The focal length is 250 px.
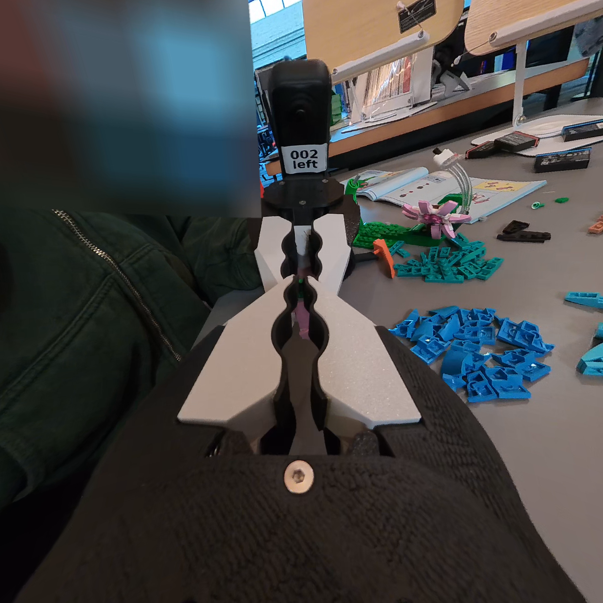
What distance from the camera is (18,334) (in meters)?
0.164

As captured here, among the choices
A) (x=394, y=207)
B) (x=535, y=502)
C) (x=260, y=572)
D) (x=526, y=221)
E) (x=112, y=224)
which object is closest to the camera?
(x=260, y=572)

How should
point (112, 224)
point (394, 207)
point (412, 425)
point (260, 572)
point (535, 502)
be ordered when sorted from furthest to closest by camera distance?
point (394, 207), point (112, 224), point (535, 502), point (412, 425), point (260, 572)

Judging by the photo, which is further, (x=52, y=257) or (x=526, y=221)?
(x=526, y=221)

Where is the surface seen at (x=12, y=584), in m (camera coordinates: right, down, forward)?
(-0.201, 0.197, 0.176)

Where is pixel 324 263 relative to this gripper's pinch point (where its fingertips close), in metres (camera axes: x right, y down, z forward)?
(0.016, -0.012, 0.018)

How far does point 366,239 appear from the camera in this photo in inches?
13.30

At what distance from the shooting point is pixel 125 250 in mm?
239

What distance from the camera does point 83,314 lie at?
192 mm

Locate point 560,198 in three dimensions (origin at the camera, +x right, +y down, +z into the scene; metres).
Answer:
(0.294, -0.117, 0.288)

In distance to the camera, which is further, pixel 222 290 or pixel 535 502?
pixel 222 290

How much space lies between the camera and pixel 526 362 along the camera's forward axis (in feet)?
0.513

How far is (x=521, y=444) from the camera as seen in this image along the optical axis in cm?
13.1

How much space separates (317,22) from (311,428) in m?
0.884

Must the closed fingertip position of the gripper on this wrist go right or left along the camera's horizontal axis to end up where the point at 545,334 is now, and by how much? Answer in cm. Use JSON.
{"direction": "right", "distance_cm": 16.6}

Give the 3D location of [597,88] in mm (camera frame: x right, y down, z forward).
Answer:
(634, -455, 541)

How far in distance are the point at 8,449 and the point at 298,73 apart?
0.299 m

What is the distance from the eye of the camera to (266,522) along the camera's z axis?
4.4cm

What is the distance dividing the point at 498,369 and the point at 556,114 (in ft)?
2.331

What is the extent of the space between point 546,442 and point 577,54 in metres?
3.802

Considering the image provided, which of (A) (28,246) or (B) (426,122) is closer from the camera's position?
(A) (28,246)

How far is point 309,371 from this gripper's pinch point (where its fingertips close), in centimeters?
8.9

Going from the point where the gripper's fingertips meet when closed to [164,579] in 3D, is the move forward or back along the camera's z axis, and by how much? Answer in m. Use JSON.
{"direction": "back", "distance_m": 0.115}

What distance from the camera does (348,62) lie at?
59.1cm

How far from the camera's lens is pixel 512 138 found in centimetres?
43.6

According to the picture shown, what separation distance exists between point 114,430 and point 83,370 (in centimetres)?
7.4
